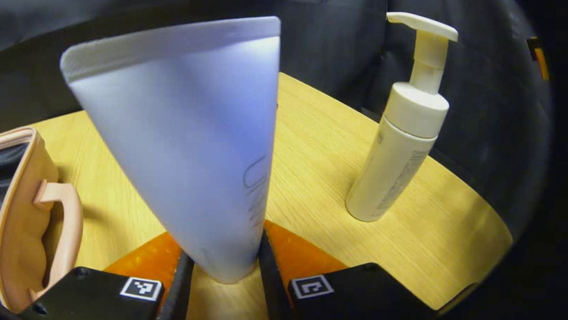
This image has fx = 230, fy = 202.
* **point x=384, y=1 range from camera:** 42.0cm
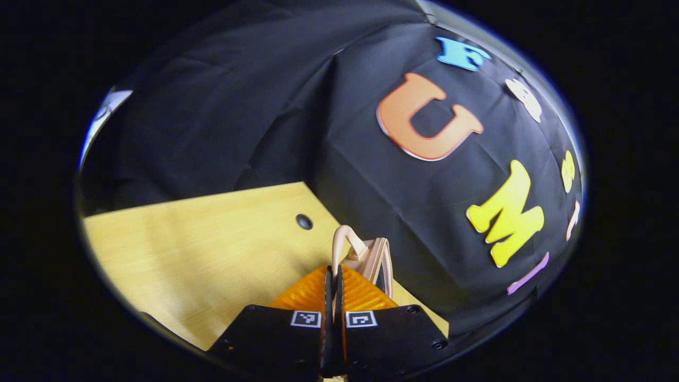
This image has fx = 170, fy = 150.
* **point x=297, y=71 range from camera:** 35.0cm
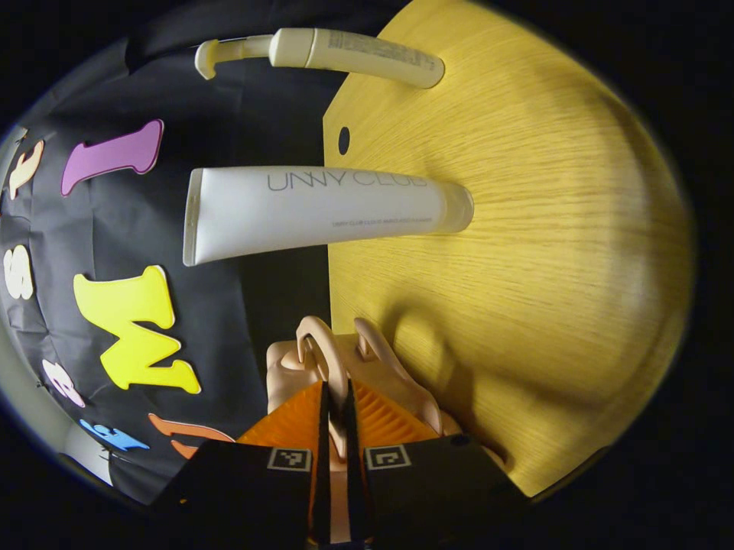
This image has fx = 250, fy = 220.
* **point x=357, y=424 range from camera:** 8.3cm
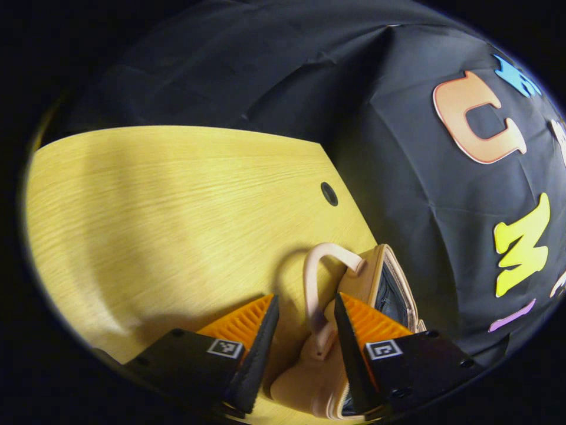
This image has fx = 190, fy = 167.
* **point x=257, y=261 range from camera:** 14.7cm
